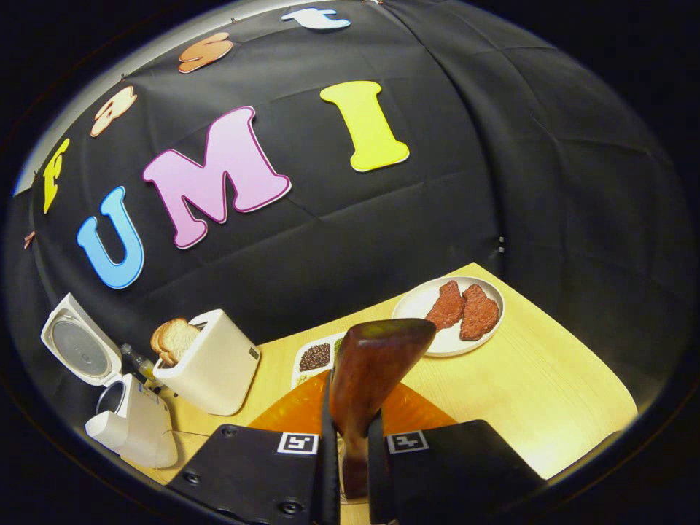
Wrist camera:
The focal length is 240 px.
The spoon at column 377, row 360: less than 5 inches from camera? yep
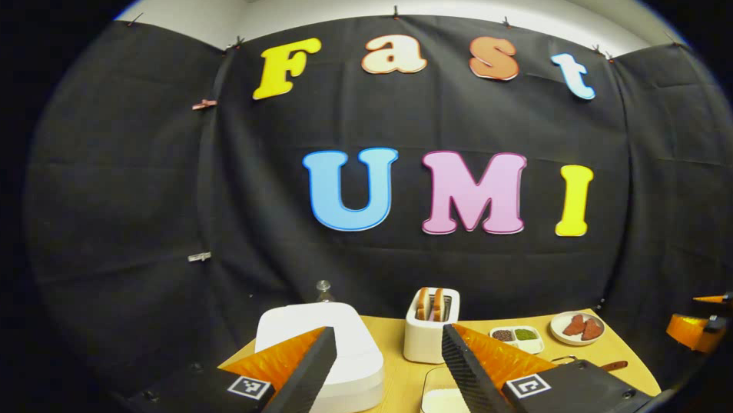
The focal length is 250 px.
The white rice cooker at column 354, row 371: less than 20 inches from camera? yep
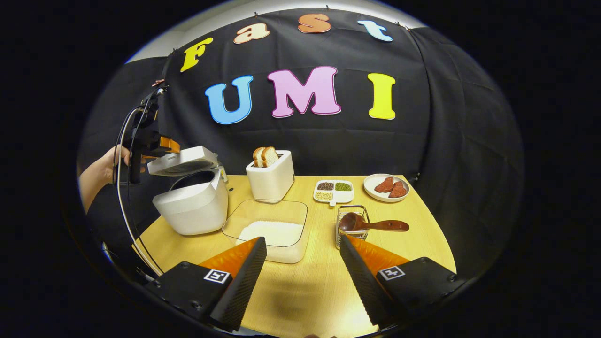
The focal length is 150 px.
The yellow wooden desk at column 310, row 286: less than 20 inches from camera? yep
